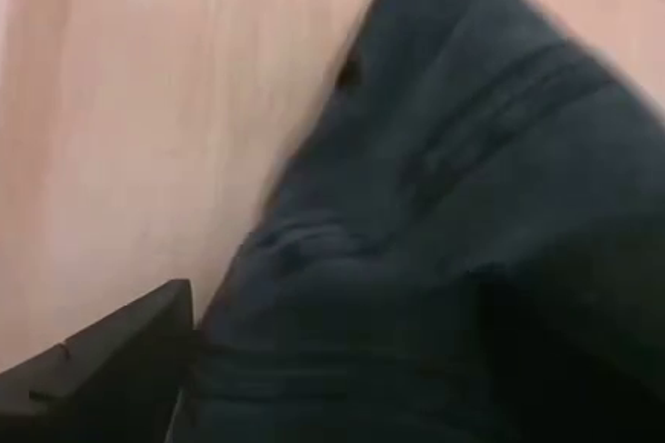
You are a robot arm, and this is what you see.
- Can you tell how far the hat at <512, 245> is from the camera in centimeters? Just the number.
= 9.3
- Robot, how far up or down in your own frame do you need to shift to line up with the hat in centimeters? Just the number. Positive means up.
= 1.8
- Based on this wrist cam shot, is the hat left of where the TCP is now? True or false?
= False.
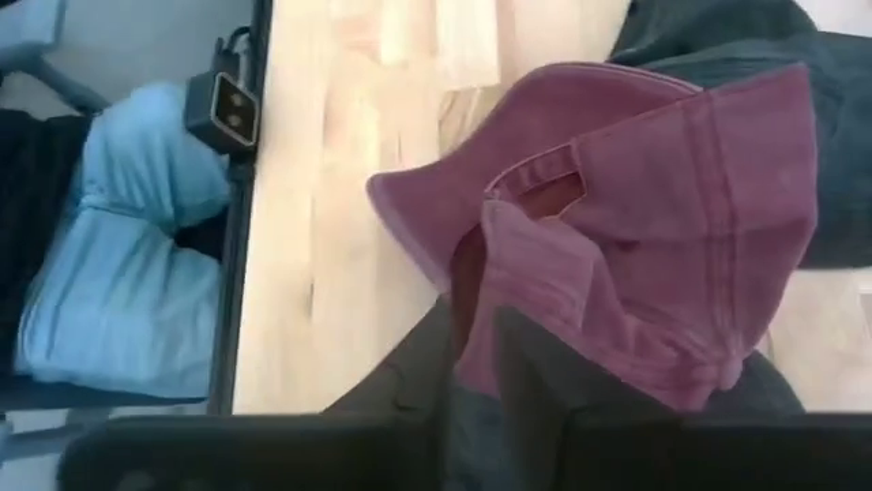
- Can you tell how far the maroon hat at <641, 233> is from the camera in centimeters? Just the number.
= 21.8
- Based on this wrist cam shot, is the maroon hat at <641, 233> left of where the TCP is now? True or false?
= False.
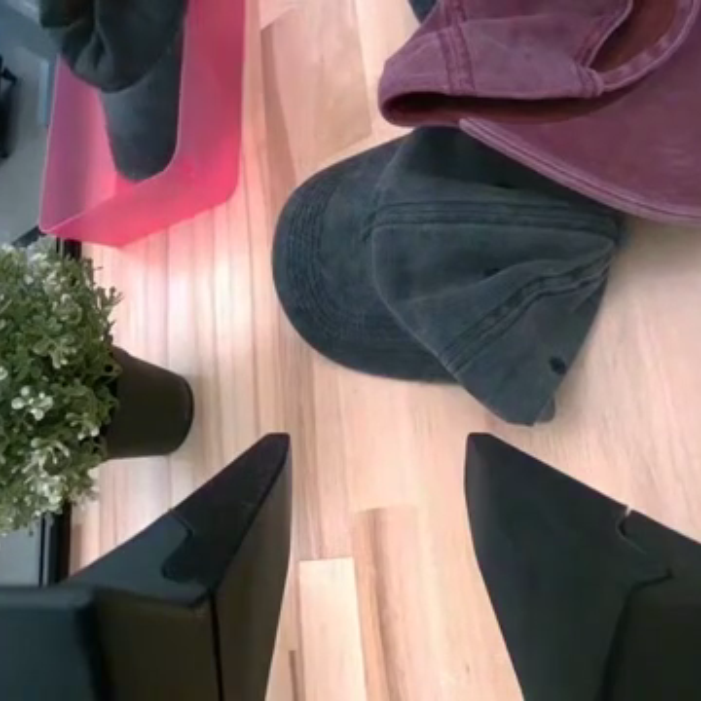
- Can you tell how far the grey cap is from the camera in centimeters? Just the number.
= 31.0
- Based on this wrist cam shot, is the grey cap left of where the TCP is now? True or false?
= False.
